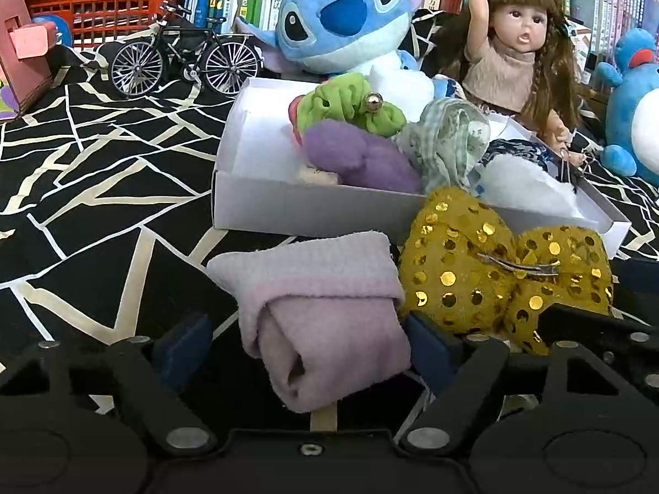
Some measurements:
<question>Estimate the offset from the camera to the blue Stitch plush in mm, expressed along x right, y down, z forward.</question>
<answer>(36, -192, 365)</answer>
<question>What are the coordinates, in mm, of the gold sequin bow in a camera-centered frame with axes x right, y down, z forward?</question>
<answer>(82, 26, 161)</answer>
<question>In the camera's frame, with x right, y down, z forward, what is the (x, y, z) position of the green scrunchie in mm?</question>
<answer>(31, -82, 289)</answer>
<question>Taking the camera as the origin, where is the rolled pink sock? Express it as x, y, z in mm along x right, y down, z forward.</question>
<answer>(5, 30, 136)</answer>
